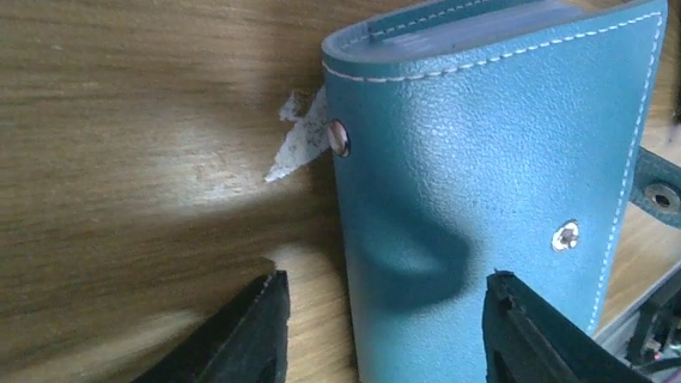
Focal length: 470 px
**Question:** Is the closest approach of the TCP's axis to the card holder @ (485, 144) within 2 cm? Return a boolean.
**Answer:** False

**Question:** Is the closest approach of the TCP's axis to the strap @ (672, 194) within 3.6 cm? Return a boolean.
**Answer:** False

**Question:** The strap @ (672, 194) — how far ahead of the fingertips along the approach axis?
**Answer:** 3.7 cm

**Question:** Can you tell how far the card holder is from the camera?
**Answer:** 8.4 cm

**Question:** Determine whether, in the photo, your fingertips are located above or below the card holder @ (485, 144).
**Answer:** Below

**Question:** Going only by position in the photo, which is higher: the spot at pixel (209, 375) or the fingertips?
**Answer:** The fingertips

